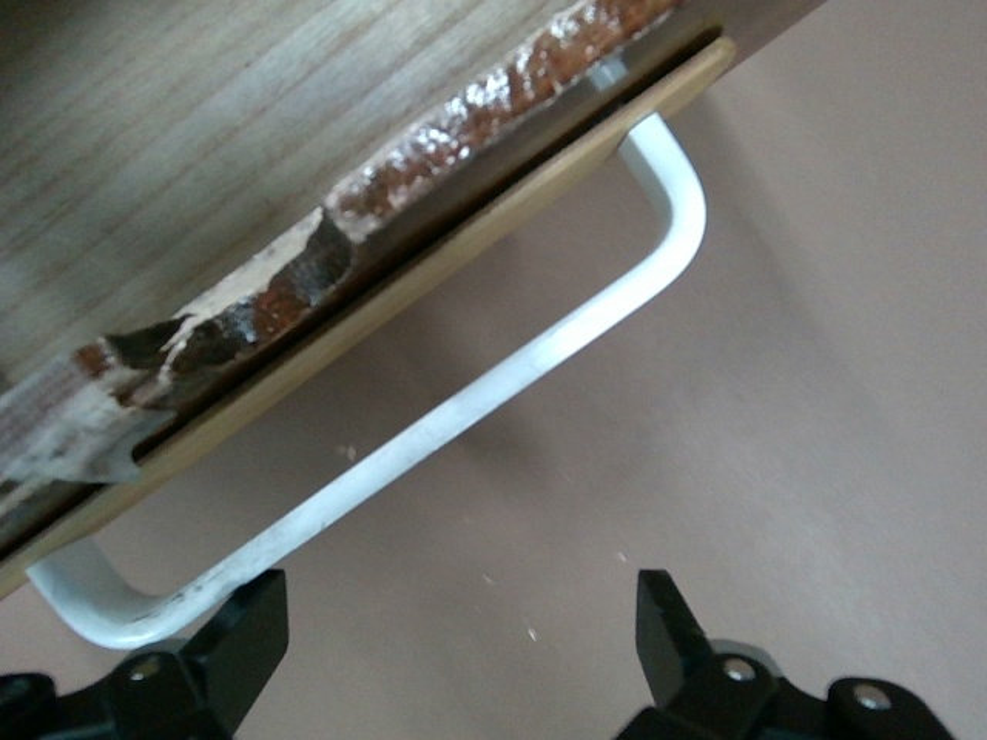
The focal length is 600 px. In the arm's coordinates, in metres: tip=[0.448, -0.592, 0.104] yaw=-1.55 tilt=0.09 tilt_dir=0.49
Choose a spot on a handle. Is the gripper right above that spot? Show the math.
Handle: pixel (77, 578)
Spot straight below the gripper: (486, 506)
Offset right in the image ≈ -0.088 m
Offset up in the image ≈ 0.017 m (as if seen from straight overhead; perspective puts the point's pixel below the landing spot)
Image right, in the arm's axes = (cos(yaw), sin(yaw)) = (cos(-1.55), sin(-1.55)) = (0.021, -1.000)
Image up, in the arm's axes = (-sin(yaw), cos(yaw)) = (1.000, 0.021)
Move = offset right * image right + offset up * image up = -0.088 * (0.021, -1.000) + 0.017 * (1.000, 0.021) = (0.015, 0.088) m
New position = tip + move = (0.448, -0.592) + (0.015, 0.088) = (0.463, -0.504) m
Length of the move = sqrt(0.015^2 + 0.088^2) = 0.089 m
Lined up (within 0.02 m)? 0.089 >= 0.02, so no
